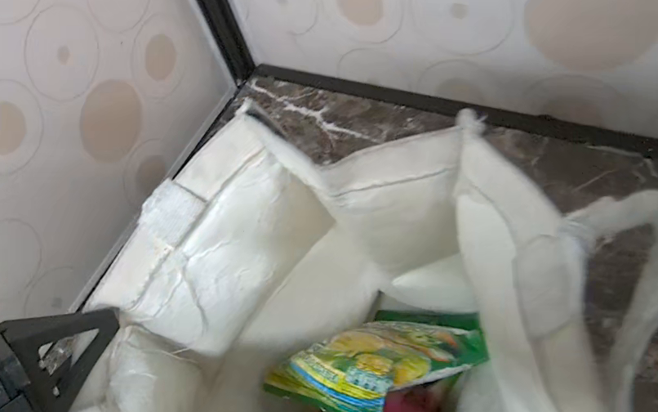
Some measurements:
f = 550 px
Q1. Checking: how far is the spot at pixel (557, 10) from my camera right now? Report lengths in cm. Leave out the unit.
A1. 59.2

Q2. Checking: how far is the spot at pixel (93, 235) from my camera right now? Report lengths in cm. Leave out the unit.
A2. 72.1

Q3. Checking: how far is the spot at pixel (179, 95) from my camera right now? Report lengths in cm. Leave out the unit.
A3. 79.6

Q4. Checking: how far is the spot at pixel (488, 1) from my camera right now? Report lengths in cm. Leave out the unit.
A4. 61.5

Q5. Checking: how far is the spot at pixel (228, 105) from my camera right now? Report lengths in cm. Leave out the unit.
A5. 81.1

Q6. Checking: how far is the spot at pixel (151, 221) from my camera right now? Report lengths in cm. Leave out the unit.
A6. 35.9

